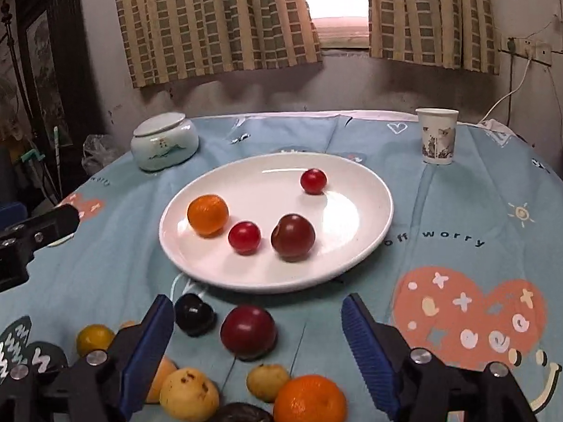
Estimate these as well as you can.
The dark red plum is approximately 4.0 cm in width.
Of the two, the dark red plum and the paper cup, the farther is the paper cup.
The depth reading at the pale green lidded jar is 48.9 cm.
